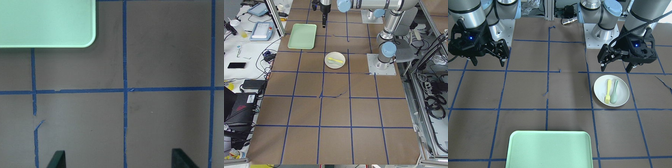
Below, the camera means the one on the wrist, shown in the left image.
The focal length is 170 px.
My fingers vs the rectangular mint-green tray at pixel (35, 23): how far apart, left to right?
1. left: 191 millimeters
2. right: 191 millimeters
1.

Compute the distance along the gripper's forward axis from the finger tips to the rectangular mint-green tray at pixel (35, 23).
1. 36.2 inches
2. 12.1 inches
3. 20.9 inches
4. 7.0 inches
2.

